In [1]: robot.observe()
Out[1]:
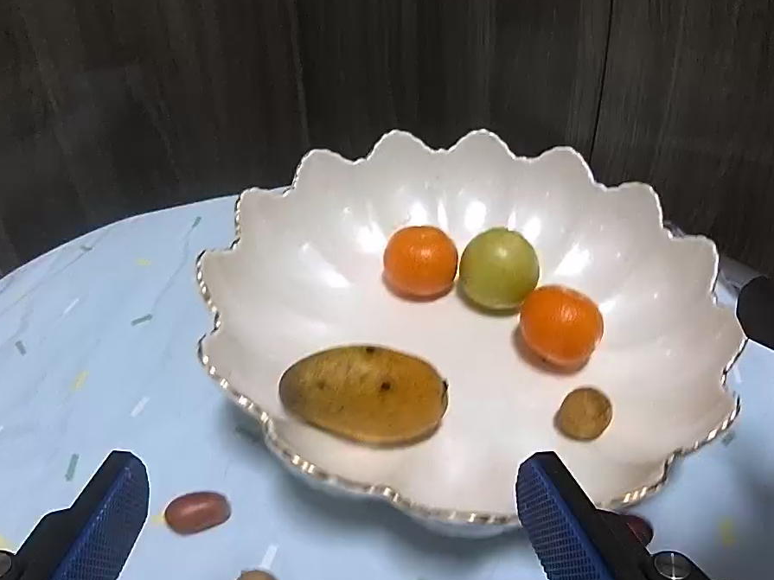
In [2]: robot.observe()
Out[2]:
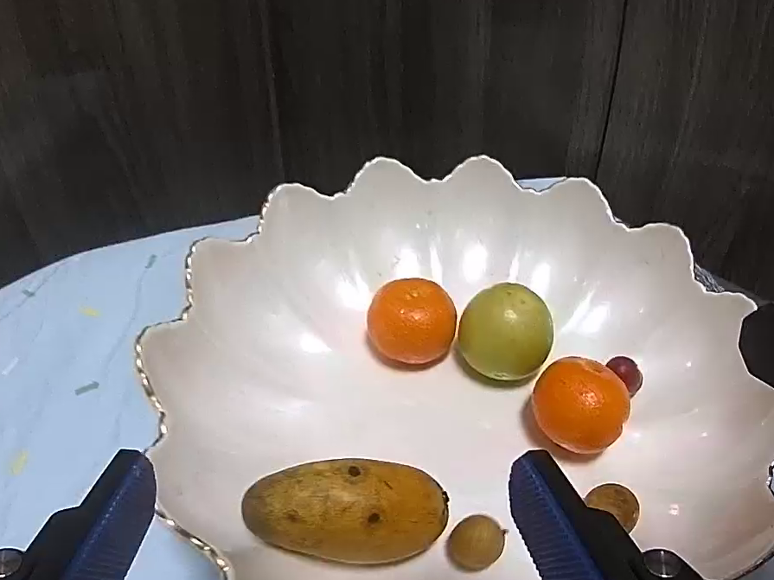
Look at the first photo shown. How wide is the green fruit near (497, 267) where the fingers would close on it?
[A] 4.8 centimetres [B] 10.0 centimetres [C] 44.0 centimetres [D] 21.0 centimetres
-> A
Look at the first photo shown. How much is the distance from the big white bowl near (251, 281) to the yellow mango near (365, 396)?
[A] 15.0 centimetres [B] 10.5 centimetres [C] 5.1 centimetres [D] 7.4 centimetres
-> B
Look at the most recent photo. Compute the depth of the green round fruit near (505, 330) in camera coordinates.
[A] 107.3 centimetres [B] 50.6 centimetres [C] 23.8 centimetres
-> C
